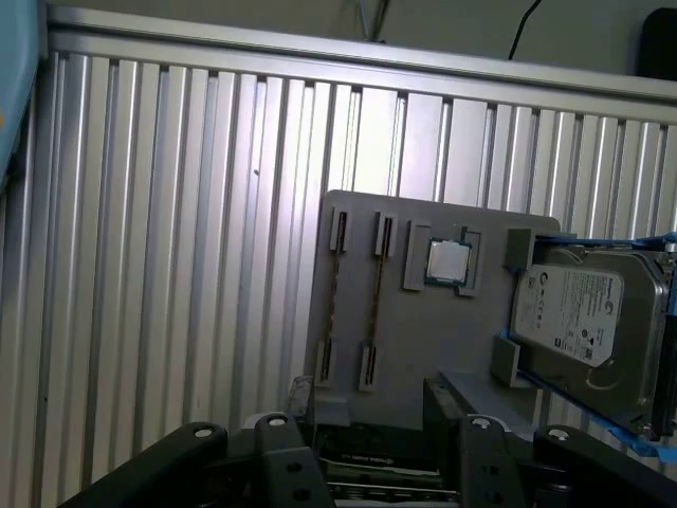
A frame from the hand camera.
Operator: A person facing the same way as the camera: which side of the square silver processor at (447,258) is the hard drive on for them, left or right?
(a) left
(b) right
Robot: b
Operator: Of the hard drive or the square silver processor, which would a right-moving sweep hit last?
(a) the square silver processor
(b) the hard drive
Robot: b
